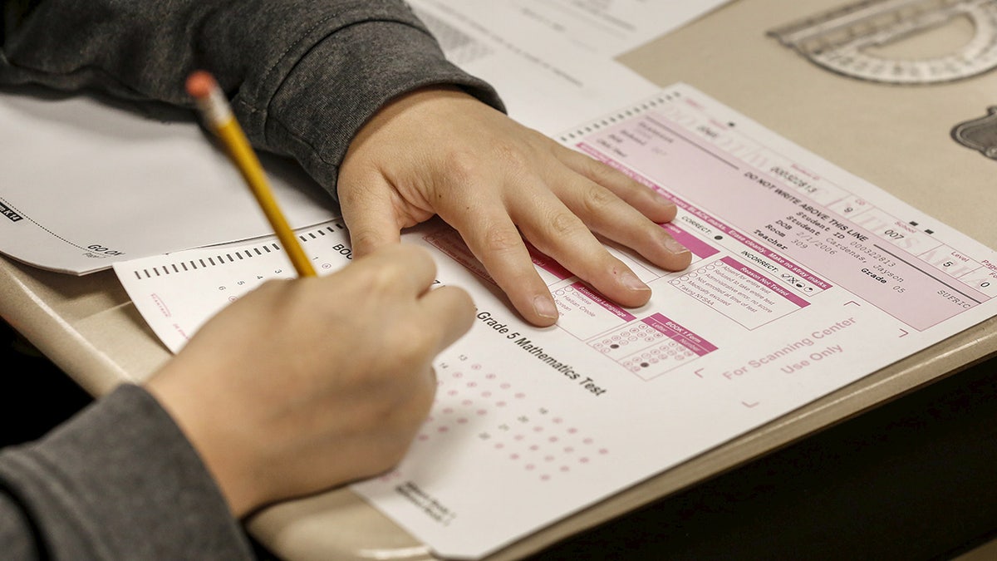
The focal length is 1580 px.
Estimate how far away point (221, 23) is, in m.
0.93
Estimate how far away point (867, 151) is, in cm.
94.3
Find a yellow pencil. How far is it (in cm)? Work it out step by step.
Position in the image: (244, 160)
Edges: (194, 73), (308, 274)
Size in pixels = √((308 − 194)² + (274 − 73)²) = 231 px
Real size ≈ 9.5 cm
Distance = focal length × real size ÷ size in pixels = 1580 × 9.5 ÷ 231 = 65.0 cm
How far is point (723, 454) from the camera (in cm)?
71.9
